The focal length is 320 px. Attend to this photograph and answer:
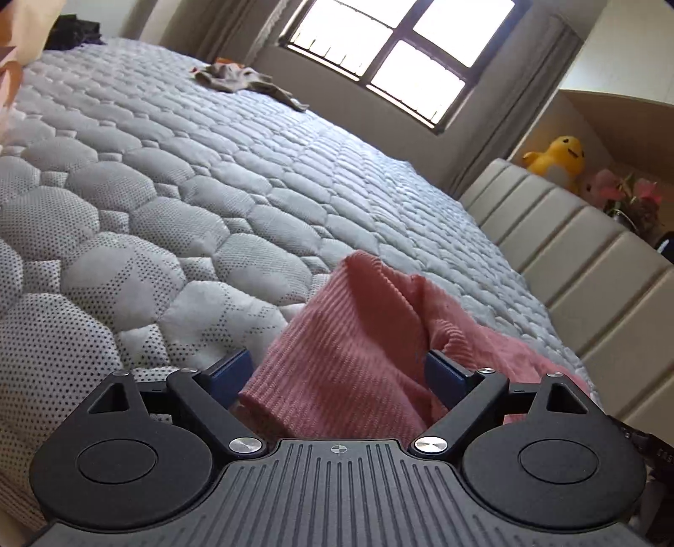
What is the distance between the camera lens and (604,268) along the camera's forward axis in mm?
550

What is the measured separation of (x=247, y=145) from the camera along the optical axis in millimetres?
428

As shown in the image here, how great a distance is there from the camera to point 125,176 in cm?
20.4

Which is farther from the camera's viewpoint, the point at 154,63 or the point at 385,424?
the point at 154,63

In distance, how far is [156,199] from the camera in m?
0.210

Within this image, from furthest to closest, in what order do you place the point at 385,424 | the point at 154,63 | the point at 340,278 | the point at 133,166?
1. the point at 154,63
2. the point at 133,166
3. the point at 340,278
4. the point at 385,424

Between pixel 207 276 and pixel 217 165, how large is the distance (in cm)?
18.8

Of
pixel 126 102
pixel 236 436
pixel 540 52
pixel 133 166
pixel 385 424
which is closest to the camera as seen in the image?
pixel 236 436

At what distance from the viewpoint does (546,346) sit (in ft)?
1.485

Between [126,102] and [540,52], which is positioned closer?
[126,102]

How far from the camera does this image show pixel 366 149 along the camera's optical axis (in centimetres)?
108.7

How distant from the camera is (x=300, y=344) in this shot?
146 mm

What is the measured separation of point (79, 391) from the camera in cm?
8.7

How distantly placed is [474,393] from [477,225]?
1.212 meters

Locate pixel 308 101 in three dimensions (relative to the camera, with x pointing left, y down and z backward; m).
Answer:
(0.200, -1.215, -1.933)

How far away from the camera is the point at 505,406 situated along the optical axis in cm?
8.4

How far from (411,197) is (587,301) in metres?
0.523

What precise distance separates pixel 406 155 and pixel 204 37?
1.721m

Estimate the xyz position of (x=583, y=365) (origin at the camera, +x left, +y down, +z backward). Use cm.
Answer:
(-51.9, 18.7, -49.7)

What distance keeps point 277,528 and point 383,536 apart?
0.017 metres

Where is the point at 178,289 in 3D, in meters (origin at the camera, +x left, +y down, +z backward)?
(0.088, 0.007, -0.159)

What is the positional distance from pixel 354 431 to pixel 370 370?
0.100 feet
